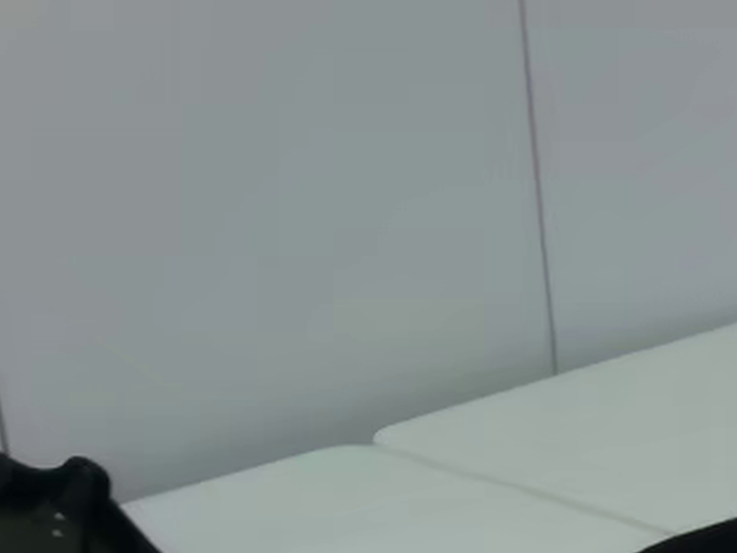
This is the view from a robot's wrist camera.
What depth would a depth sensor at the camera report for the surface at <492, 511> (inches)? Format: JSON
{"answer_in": 28.1}
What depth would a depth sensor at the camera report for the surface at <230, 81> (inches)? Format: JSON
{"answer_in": 34.7}
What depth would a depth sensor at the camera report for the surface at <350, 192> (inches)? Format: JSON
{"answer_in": 36.5}
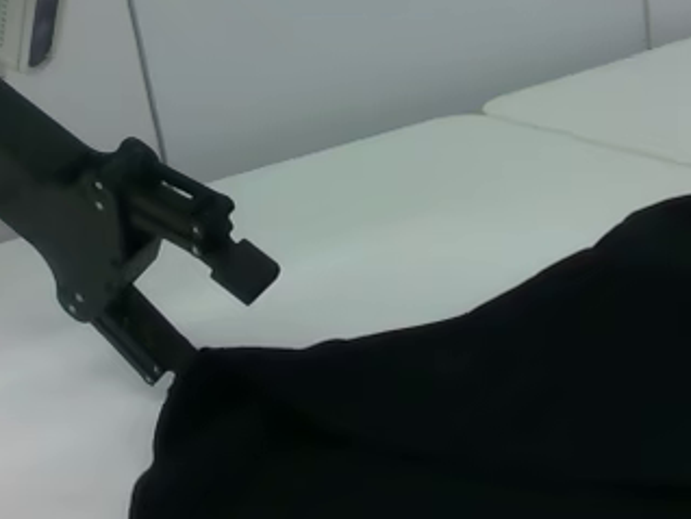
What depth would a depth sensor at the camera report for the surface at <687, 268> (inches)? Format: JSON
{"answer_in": 21.1}
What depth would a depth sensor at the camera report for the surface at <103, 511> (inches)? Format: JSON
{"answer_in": 18.3}
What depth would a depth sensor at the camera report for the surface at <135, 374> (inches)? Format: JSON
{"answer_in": 22.4}
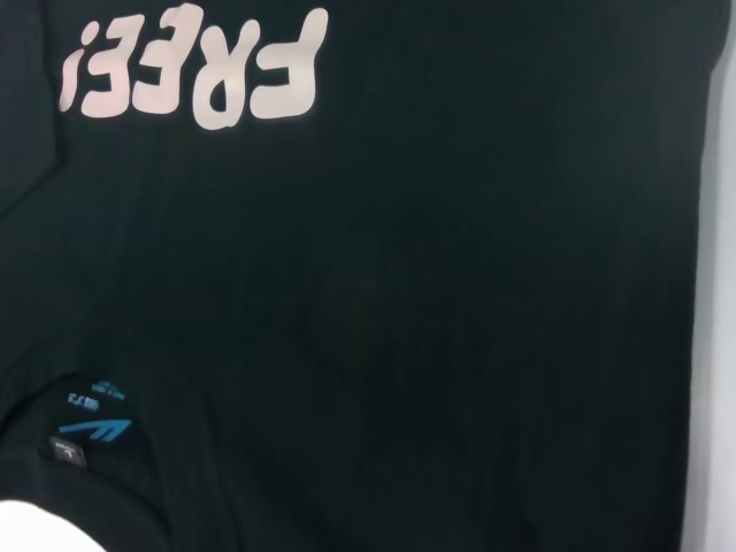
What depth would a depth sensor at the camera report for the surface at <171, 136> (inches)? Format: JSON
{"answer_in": 12.4}
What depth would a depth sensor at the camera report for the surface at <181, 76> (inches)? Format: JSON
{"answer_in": 12.6}
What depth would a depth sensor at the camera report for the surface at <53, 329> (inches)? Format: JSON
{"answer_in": 13.0}
